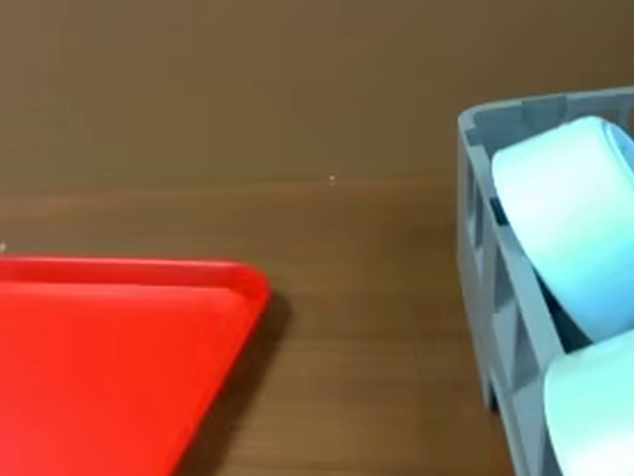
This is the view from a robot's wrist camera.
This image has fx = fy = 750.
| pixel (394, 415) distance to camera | 0.38 m |
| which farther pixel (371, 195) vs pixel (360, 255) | pixel (371, 195) |
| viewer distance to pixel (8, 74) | 0.65 m |
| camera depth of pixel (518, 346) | 0.30 m |
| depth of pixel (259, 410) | 0.39 m |
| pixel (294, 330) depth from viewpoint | 0.46 m |
